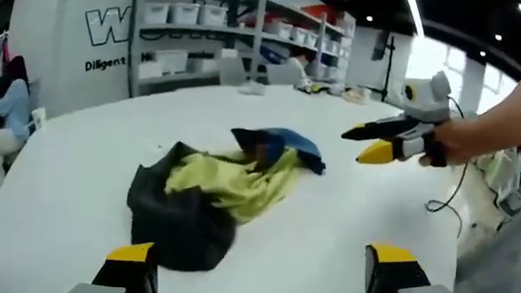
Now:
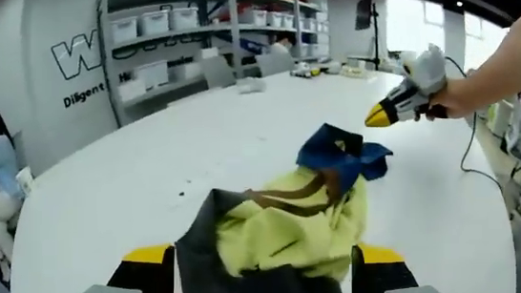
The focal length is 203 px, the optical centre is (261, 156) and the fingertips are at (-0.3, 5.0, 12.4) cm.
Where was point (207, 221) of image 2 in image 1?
[167, 160]
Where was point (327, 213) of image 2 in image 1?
[252, 175]
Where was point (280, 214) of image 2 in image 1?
[211, 159]
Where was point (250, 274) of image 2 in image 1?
[176, 193]
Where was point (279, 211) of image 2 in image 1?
[212, 158]
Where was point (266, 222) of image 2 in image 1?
[201, 164]
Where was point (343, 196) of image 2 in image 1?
[271, 168]
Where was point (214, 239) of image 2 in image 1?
[166, 173]
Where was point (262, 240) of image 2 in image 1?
[194, 174]
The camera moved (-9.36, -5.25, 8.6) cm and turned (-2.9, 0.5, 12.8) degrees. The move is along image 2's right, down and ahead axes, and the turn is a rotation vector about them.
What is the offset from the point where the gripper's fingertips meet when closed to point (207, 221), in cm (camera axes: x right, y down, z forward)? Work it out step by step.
Match in image 1: (167, 160)
Lens distortion: small
Corrected for the turn = (167, 160) rotated by (2.9, -0.5, -12.8) degrees = (167, 171)
Parallax in y = 171 - 221 = -50 px
Pixels from centre = 171 - 156 = 15 px
Depth = (focal length * move down - pixels from centre * move ahead) / parallax = (203 * (-5.25) - 15 * 8.6) / (-50) = (-1065.75 - 129) / (-50) = -1194.75 / (-50) = 23.9 cm
Right of the camera: about -6.8 cm
Down from the camera: about 8.2 cm
From the fingertips = (right, down, depth) - fingertips = (-6.8, 8.2, 23.9) - (-0.3, 5.0, 12.4) = (-6.5, 3.2, 11.5) cm
Would the fingertips close on that exact spot? no
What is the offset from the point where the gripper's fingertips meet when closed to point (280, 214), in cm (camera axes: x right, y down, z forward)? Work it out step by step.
Match in image 1: (211, 159)
Lens distortion: small
Corrected for the turn = (211, 159) rotated by (2.9, -0.5, -12.8) degrees = (210, 160)
Parallax in x = 210 - 280 = -70 px
Pixels from centre = 210 - 261 = -51 px
Depth = (focal length * move right - pixels from centre * move ahead) / parallax = (203 * (-9.36) - (-51) * 8.6) / (-70) = (-1900.08 - (-438.6)) / (-70) = -1461.48 / (-70) = 20.9 cm
Right of the camera = (x - centre x) * depth / focal length = (280 - 261) * 20.9 / 203 = 2.0 cm
Down from the camera = (y - centre y) * depth / focal length = (214 - 156) * 20.9 / 203 = 6.0 cm
From the fingertips = (right, down, depth) - fingertips = (2.0, 6.0, 20.9) - (-0.3, 5.0, 12.4) = (2.3, 1.0, 8.5) cm
Would the fingertips close on that exact spot? no
